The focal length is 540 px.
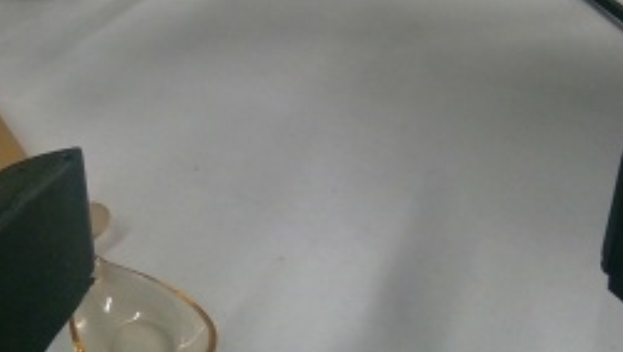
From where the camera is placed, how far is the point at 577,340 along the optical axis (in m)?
0.156

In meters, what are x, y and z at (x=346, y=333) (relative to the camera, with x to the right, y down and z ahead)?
(0.009, 0.041, 0.146)

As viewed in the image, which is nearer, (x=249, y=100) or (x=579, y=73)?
(x=249, y=100)

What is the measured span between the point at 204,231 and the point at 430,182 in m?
0.076

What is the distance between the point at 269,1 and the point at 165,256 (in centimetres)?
12.7

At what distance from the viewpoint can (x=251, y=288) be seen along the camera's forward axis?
14.9cm

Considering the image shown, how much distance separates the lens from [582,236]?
179 mm

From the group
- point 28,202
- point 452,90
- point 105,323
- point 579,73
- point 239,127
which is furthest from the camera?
point 579,73

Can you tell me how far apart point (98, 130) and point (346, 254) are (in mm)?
88

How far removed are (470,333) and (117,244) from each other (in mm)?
100

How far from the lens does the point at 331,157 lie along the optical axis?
0.181 meters

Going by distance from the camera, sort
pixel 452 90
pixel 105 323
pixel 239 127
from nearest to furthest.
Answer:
pixel 105 323 → pixel 239 127 → pixel 452 90

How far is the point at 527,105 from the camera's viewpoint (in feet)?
0.703

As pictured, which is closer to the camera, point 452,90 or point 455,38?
point 452,90

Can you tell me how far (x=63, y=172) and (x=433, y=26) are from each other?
0.639 feet

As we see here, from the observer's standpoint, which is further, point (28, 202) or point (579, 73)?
point (579, 73)

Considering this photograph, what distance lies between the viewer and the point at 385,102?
0.661ft

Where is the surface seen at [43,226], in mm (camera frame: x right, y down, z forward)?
(-36, 7, 73)

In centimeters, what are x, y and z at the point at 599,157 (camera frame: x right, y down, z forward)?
(10.7, -0.7, 20.3)

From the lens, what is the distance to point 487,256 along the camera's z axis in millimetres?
168

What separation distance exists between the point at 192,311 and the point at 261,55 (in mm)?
105

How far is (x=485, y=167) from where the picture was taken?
0.190 metres

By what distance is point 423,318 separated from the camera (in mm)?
152
